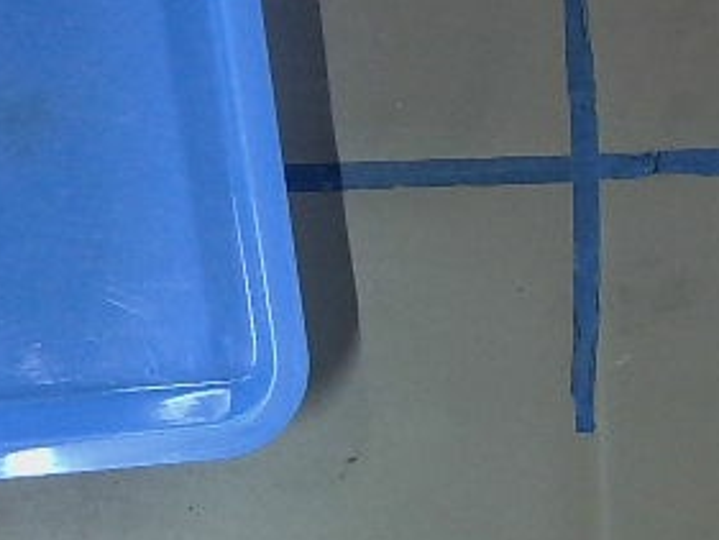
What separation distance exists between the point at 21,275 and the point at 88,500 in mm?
92

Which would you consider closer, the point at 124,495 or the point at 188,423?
the point at 188,423

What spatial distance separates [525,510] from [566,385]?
2.10 inches

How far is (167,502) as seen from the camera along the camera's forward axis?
0.483 metres

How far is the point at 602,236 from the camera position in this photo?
447 mm

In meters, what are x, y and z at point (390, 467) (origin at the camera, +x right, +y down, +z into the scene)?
(0.012, 0.077, 0.468)

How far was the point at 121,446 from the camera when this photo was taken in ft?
1.482

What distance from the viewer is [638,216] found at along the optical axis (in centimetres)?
44.4

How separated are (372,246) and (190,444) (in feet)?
0.327

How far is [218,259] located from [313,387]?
6.0cm

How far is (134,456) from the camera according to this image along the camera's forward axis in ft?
1.480

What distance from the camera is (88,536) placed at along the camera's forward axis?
48.9 centimetres

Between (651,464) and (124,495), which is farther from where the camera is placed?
(124,495)

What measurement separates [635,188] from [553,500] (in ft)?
0.414

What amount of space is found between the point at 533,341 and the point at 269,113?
0.128m

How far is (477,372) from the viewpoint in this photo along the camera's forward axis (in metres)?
0.459

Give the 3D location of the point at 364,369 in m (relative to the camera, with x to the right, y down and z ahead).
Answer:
(0.002, 0.039, 0.465)

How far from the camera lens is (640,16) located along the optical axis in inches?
17.17

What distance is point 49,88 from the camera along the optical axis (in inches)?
18.48

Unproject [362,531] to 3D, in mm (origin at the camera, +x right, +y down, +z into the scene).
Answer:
(0, 104, 473)
